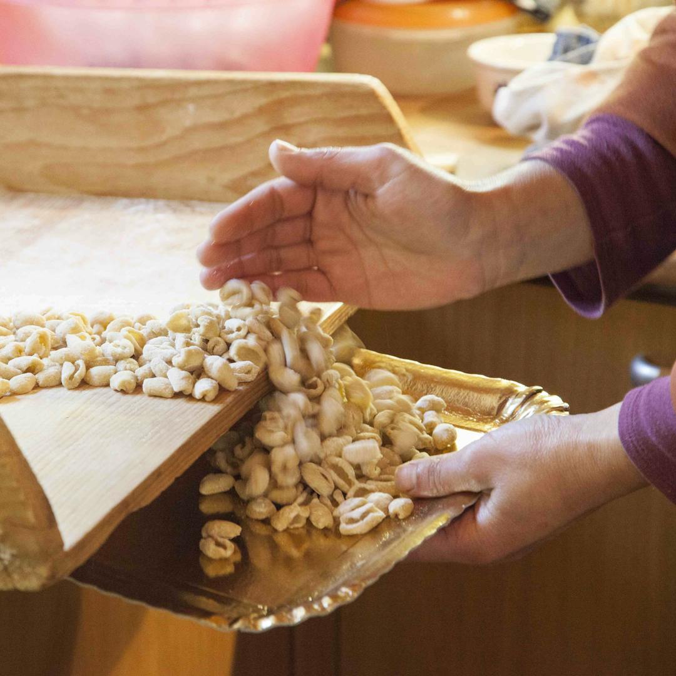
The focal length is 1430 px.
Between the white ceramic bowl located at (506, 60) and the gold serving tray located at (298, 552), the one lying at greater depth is the white ceramic bowl.
